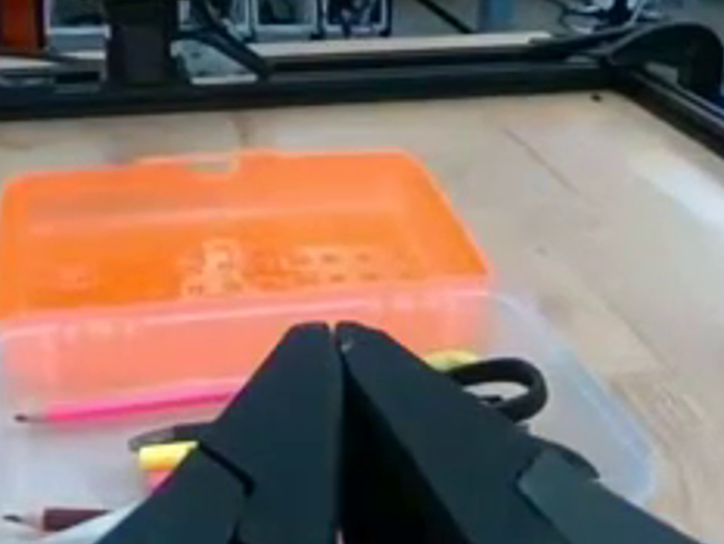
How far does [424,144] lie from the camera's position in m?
0.671

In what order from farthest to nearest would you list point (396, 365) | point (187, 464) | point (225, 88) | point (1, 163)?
point (225, 88)
point (1, 163)
point (396, 365)
point (187, 464)

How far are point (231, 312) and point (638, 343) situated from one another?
0.179m

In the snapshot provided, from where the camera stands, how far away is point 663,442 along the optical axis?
0.393m

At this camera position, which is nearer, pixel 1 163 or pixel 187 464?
pixel 187 464

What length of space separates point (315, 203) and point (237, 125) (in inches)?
7.30

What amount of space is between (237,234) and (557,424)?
0.205m

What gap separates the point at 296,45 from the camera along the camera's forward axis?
795mm

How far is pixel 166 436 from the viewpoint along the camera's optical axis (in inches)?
14.58

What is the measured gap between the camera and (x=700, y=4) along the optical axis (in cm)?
402.7

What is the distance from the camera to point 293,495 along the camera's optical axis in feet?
0.226

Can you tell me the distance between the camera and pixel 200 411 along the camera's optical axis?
391 millimetres

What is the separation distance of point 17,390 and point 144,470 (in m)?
0.071

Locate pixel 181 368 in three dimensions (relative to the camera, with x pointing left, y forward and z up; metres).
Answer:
(0.074, 0.408, -0.039)

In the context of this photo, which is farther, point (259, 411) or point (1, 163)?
point (1, 163)

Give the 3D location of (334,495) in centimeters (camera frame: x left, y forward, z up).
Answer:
(0.2, 7.1, -1.5)

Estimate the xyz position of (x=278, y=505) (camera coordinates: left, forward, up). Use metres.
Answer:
(0.006, 0.067, -0.015)

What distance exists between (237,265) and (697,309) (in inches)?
8.49

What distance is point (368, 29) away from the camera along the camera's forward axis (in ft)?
7.593

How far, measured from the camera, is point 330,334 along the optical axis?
10.5 cm

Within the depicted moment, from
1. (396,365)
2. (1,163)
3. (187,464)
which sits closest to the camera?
(187,464)

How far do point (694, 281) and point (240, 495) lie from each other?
476mm
